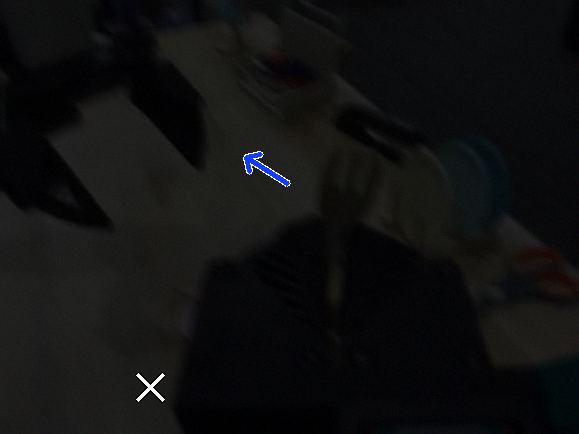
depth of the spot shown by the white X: 43.0 cm
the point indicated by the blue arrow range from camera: 71.1 cm
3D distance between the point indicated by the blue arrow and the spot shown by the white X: 38.5 cm
